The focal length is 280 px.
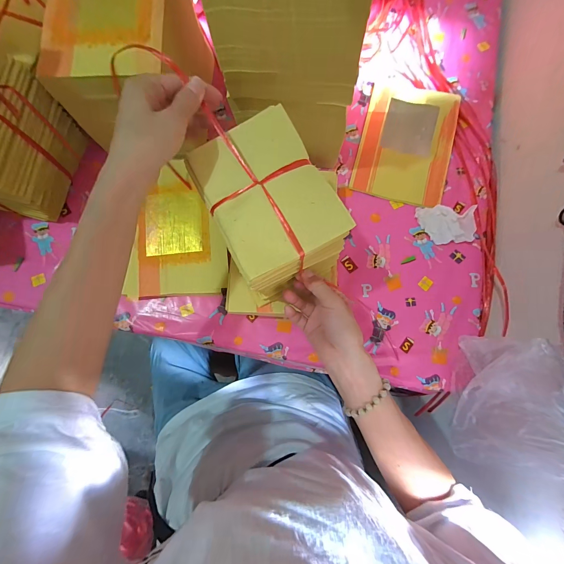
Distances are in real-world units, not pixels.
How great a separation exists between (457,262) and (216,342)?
16.49 inches

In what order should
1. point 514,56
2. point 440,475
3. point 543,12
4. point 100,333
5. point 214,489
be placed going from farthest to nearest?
1. point 514,56
2. point 543,12
3. point 214,489
4. point 440,475
5. point 100,333

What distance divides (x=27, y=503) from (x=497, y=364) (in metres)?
0.46

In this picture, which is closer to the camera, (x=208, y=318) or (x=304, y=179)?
(x=304, y=179)

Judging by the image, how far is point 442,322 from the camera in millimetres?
454

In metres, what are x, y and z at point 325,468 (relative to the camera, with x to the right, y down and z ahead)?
(0.049, 0.209, 0.318)

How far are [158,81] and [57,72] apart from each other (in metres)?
0.21

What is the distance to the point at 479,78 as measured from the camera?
1.790 ft

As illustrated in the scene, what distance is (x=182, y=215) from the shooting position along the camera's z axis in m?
0.47

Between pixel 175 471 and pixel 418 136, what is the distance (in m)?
0.74

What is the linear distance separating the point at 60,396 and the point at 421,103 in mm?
685

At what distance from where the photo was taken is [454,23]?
565 mm

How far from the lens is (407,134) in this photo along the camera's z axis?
52.4 cm

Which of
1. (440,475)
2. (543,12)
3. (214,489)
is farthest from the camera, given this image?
(543,12)

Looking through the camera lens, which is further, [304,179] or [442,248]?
[442,248]

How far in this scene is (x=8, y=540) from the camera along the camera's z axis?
0.17 m

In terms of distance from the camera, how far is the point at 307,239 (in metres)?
0.28

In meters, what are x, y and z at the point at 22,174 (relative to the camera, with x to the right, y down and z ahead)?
(-0.361, -0.150, 0.396)

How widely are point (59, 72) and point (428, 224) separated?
1.845 ft

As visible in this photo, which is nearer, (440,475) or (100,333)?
(100,333)

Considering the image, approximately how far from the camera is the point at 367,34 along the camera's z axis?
563 millimetres

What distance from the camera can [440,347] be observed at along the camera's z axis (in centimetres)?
44.7

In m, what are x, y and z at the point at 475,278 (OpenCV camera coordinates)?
(0.318, -0.005, 0.467)
